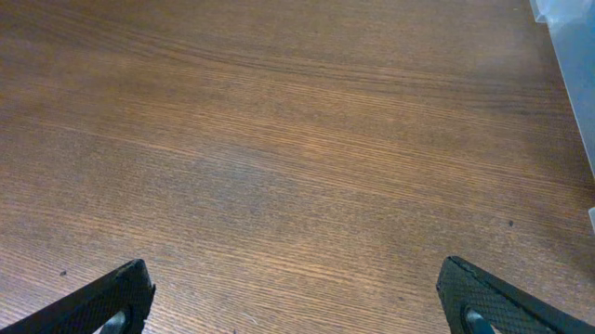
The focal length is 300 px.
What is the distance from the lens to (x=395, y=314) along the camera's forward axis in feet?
0.641

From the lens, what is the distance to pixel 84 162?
0.262 meters

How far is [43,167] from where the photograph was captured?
0.859ft

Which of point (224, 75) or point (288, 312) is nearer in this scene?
point (288, 312)

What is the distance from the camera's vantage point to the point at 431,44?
0.996 feet

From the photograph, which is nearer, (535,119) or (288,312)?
(288,312)

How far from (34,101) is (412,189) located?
0.367m

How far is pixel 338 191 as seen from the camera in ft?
0.775

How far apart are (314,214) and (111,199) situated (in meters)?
0.166

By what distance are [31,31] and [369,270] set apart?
0.451 metres

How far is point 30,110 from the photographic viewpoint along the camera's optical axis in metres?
0.293

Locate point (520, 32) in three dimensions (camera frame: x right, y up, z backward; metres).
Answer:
(0.225, 0.138, -0.304)

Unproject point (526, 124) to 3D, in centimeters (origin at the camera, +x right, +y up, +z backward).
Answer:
(19.4, 3.7, -25.5)

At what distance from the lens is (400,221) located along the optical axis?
0.223 meters

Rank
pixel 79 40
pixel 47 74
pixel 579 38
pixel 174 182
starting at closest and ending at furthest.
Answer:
pixel 174 182, pixel 579 38, pixel 47 74, pixel 79 40

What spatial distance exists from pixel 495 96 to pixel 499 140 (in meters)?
0.048

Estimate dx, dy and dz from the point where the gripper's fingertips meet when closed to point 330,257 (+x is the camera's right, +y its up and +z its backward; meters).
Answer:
(0.023, -0.030, -0.119)

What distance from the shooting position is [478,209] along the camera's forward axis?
0.734 feet

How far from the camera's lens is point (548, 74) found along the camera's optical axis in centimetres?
27.8

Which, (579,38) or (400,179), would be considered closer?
(400,179)

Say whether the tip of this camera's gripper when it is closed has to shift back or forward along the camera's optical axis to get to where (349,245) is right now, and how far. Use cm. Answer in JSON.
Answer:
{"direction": "forward", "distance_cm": 12.2}

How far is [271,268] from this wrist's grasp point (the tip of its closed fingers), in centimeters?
12.5

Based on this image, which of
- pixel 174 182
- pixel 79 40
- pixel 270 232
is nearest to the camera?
pixel 270 232

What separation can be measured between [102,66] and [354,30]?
0.883ft

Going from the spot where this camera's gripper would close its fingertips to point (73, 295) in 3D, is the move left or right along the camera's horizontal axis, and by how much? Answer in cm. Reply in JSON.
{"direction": "left", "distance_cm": 5.1}

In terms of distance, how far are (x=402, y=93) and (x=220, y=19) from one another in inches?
8.58

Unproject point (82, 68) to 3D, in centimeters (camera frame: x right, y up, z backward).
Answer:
(-22.9, 10.6, -31.6)
